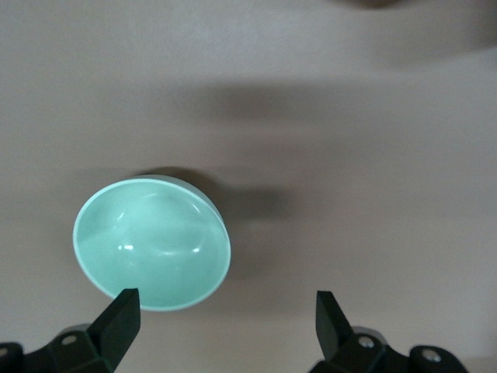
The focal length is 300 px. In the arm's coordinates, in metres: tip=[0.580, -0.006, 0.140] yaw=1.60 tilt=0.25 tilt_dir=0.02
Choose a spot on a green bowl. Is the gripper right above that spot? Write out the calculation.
Green bowl: pixel (151, 235)
Spot straight below the gripper: (238, 195)
Error right in the picture ~ -0.090 m
Error up in the picture ~ -0.039 m
Picture right, in the arm's axes = (cos(yaw), sin(yaw)) = (cos(1.60), sin(1.60)) = (-0.029, 1.000)
Picture up, in the arm's axes = (-sin(yaw), cos(yaw)) = (-1.000, -0.029)
Move = error right * picture right + error up * picture up = -0.090 * (-0.029, 1.000) + (-0.039) * (-1.000, -0.029) = (0.042, -0.089) m
Goal = tip + move = (0.580, -0.006) + (0.042, -0.089) = (0.622, -0.095) m
Length of the move = sqrt(0.042**2 + (-0.089)**2) = 0.098 m
Lined up (within 0.02 m)? 0.098 >= 0.02, so no
